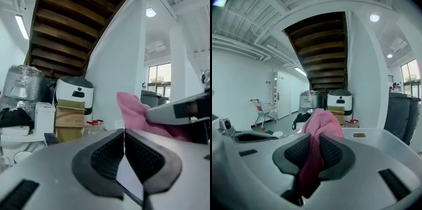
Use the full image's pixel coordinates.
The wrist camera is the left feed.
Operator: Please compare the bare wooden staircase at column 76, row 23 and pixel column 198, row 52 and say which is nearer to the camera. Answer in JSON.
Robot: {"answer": "bare wooden staircase at column 76, row 23"}
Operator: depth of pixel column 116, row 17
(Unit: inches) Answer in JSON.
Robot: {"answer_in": 49.6}
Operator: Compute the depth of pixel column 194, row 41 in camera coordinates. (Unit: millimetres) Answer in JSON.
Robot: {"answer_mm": 1215}
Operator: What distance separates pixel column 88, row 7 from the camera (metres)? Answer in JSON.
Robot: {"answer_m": 0.961}
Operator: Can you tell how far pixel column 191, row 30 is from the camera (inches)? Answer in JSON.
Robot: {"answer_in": 37.9}
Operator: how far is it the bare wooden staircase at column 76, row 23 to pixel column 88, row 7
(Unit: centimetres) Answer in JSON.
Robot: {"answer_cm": 31.5}
